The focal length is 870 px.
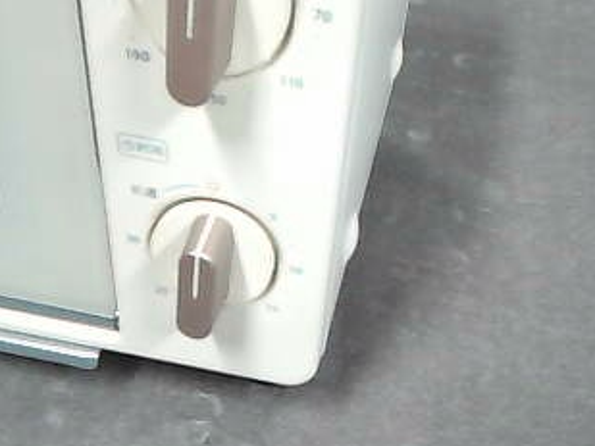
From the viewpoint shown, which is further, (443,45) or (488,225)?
(443,45)

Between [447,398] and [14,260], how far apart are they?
155mm

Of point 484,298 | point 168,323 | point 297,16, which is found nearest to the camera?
point 297,16

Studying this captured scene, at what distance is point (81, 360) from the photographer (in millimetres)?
281

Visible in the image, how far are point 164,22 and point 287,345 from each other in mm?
105

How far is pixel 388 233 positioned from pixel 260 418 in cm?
11.6

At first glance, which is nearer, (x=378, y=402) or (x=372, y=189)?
(x=378, y=402)

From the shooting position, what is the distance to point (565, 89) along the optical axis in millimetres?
481

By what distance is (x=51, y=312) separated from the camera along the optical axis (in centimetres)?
27.7

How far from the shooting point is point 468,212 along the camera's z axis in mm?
391

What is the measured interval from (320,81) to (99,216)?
0.264 ft

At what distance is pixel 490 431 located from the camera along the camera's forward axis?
296mm

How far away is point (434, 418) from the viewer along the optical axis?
11.77 inches

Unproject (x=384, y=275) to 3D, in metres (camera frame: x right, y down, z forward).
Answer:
(0.036, 0.022, 0.355)

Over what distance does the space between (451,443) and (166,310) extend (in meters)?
0.11

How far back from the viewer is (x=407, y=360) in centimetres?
32.0

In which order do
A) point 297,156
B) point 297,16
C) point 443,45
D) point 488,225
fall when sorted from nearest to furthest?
point 297,16
point 297,156
point 488,225
point 443,45

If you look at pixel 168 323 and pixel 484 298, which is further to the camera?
pixel 484 298

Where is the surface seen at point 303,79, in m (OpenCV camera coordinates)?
(0.001, -0.033, 0.203)

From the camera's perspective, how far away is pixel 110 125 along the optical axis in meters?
0.22

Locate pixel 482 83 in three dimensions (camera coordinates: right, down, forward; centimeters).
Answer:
(10.0, -7.5, 47.9)

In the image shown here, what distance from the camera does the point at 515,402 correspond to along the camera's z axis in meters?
0.31
